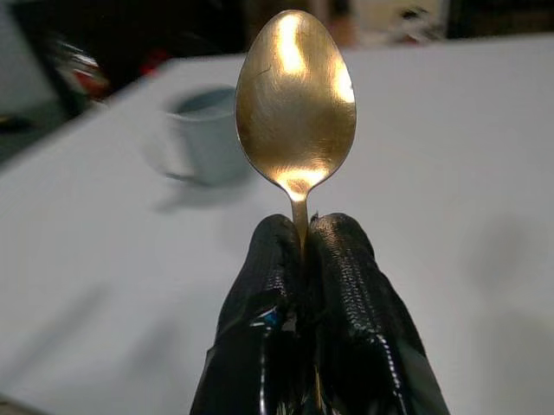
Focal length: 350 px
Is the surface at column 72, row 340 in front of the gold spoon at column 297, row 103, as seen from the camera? no
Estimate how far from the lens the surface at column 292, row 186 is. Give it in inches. roughly 4.7 in
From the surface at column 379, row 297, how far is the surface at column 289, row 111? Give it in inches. roughly 3.0 in
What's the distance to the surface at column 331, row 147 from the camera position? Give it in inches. roughly 4.7 in
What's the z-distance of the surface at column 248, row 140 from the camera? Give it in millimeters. roughly 120 mm
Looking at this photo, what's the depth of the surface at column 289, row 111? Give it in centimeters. roughly 11.9 cm
